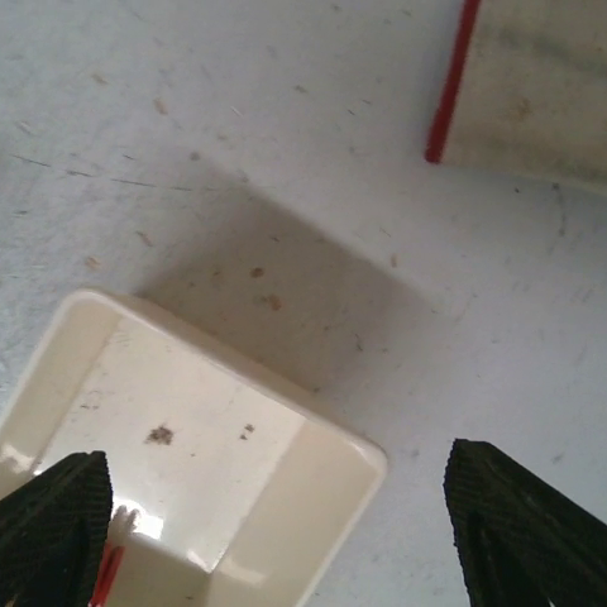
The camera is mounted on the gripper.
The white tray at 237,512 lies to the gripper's left.
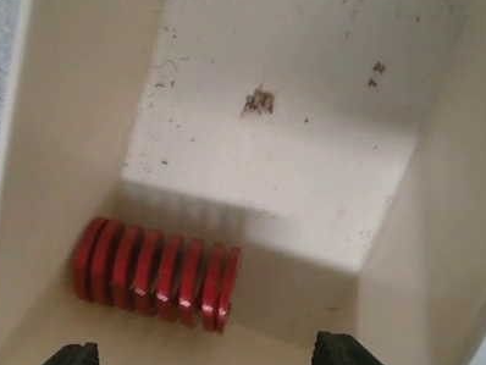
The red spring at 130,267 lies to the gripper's left.
